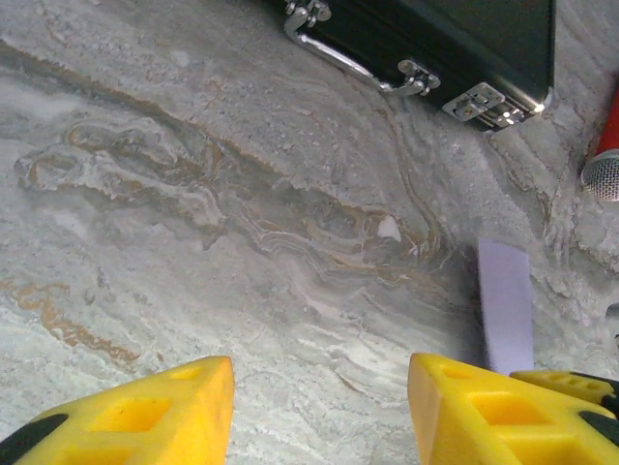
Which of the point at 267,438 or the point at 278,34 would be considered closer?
the point at 267,438

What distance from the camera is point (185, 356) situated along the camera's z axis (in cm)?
20.7

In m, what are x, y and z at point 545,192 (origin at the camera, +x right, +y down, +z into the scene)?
(0.233, -0.041, 0.380)

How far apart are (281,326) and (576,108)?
16.80 inches

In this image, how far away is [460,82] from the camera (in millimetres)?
273

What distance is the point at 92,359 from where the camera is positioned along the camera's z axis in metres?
0.187

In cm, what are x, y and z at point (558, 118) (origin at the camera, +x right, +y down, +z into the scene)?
(26.6, -12.5, 40.9)

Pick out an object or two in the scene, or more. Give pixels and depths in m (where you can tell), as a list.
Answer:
- case [464, 48]: 0.250 m
- paper [506, 305]: 0.327 m
- cylinder [604, 155]

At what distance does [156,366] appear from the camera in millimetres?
200

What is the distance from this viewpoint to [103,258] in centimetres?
19.6

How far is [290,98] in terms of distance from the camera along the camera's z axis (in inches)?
10.24

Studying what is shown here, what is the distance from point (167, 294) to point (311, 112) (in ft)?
0.503

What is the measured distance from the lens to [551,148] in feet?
1.298

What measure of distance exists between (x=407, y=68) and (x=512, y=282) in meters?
0.206

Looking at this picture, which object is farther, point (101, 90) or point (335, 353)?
point (335, 353)

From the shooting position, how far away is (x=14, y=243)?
180mm

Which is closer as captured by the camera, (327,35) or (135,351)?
(135,351)

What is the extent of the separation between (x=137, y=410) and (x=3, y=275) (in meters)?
0.154
